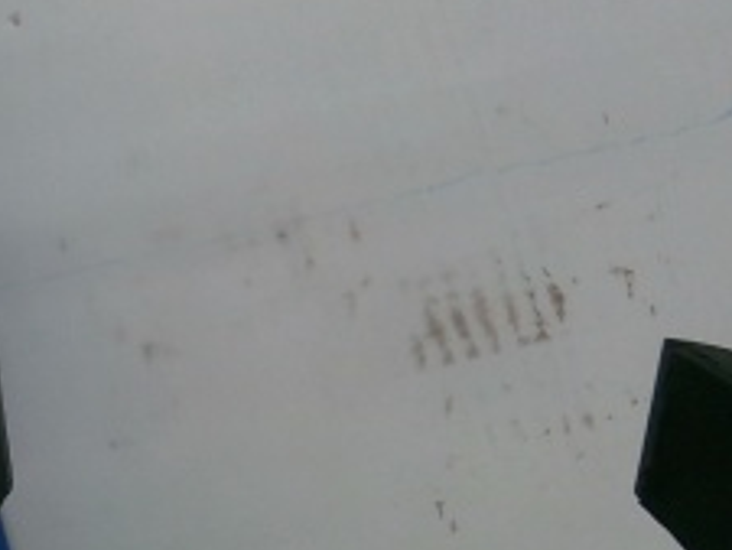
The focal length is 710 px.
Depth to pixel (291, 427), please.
approx. 0.301 m
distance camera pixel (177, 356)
approx. 0.294 m
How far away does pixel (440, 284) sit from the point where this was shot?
approx. 0.321 m
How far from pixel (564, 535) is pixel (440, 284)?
approx. 0.123 m
